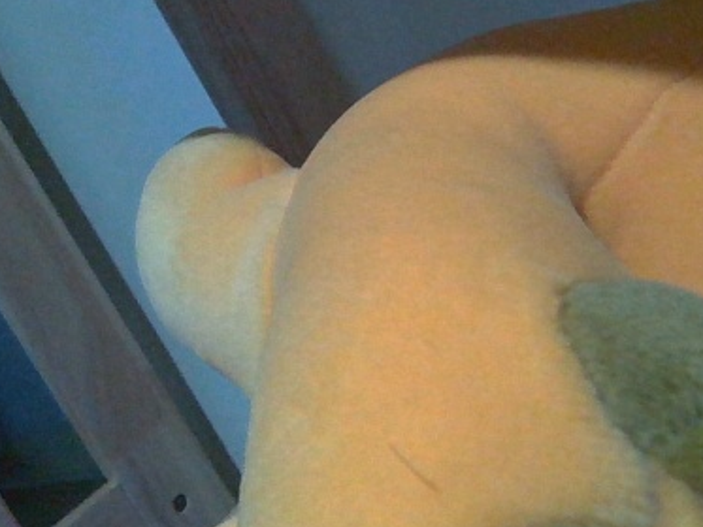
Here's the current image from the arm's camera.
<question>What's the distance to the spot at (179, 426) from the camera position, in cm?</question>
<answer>Looks like 57.0 centimetres.</answer>
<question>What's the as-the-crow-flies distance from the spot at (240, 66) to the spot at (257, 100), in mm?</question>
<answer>About 16 millimetres, straight-line.</answer>
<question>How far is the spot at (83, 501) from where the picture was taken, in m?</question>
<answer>It's 0.520 metres away.</answer>
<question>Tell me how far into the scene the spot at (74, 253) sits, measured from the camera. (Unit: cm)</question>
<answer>About 55.2 centimetres.</answer>
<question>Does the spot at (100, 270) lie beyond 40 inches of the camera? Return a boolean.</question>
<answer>False</answer>
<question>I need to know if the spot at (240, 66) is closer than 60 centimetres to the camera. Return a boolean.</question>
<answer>True</answer>
